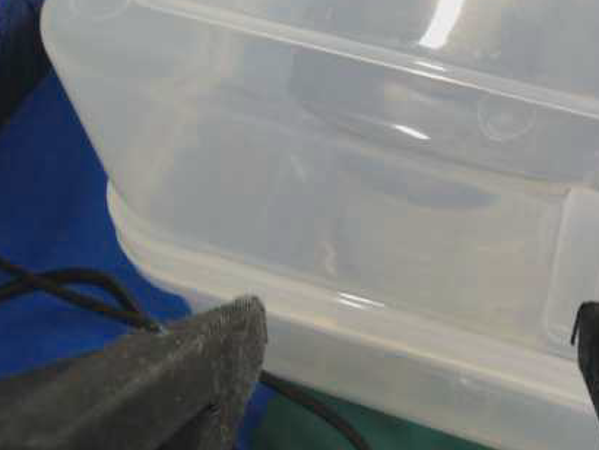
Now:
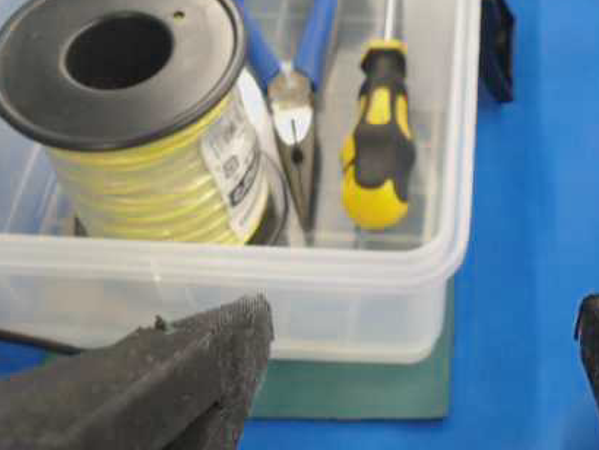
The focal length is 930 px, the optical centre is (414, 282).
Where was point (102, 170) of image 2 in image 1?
[420, 220]
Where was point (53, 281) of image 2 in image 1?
[321, 339]
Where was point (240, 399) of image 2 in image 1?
on the gripper
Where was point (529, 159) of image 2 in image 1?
out of view
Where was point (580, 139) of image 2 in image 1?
out of view
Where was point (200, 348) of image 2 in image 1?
on the gripper
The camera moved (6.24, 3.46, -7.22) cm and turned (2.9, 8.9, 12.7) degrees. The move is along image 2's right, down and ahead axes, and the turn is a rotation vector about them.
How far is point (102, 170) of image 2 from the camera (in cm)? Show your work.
In image 1: (420, 220)
Lens distortion: small
Corrected for the turn = (420, 220) rotated by (-2.9, -8.9, -12.7) degrees = (267, 283)
Disparity in x = 267 - 102 = 165 px
Pixels from centre = 267 - 414 = -147 px
Depth = (focal length * move right - pixels from centre * move ahead) / disparity = (930 * 6.24 - (-147) * (-7.22)) / 165 = (5803.2 - 1061.34) / 165 = 4741.86 / 165 = 28.7 cm
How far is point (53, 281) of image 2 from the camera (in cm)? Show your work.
In image 1: (321, 339)
Lens distortion: small
Corrected for the turn = (321, 339) rotated by (-2.9, -8.9, -12.7) degrees = (193, 424)
Disparity in y = 424 - 281 = 143 px
Pixels from centre = 424 - 282 = 142 px
Depth = (focal length * move down - pixels from centre * move ahead) / disparity = (930 * 3.46 - 142 * (-7.22)) / 143 = (3217.8 - (-1025.24)) / 143 = 4243.04 / 143 = 29.7 cm
